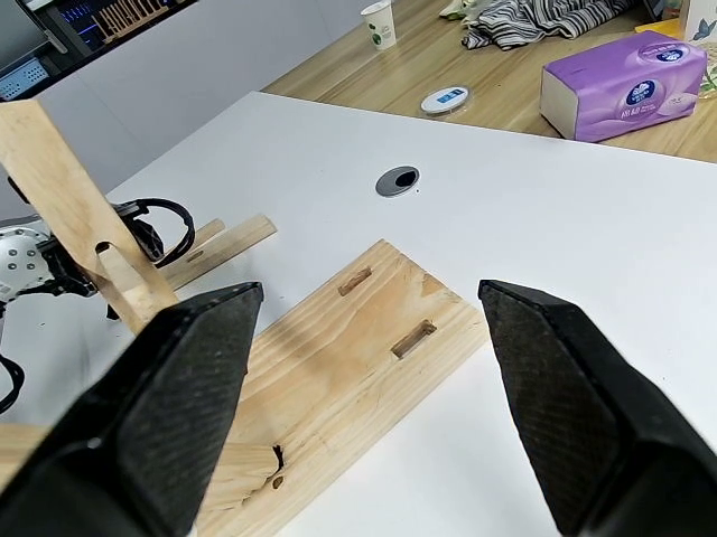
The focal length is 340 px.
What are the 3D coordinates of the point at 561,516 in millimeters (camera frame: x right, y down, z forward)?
(37, 45, 65)

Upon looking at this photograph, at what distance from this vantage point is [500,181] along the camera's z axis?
37.5 cm

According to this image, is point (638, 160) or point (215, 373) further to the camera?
point (638, 160)

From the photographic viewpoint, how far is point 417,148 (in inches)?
18.79

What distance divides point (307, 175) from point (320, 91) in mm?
402

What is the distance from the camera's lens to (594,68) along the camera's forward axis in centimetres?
35.6

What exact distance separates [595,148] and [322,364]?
35.1 cm

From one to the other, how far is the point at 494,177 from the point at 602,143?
0.117 m

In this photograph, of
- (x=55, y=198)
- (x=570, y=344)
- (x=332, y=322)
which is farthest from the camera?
(x=332, y=322)

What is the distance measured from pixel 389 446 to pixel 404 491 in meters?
0.029

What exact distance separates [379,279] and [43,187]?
240 mm

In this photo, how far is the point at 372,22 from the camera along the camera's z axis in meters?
0.822

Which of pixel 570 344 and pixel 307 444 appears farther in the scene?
pixel 307 444

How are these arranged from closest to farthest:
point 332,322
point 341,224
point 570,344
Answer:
point 570,344
point 332,322
point 341,224

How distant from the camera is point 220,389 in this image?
77mm

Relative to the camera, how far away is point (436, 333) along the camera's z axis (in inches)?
10.08

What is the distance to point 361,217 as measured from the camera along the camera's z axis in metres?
0.422

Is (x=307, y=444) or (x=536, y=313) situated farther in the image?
(x=307, y=444)

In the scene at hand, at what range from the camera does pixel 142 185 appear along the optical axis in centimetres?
79.5

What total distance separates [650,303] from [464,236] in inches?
6.14

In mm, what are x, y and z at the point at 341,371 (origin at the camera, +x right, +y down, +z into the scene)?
(-19, 72, 263)

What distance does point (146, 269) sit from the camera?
0.241m

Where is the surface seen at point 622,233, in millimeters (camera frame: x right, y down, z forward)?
(212, -38, 283)
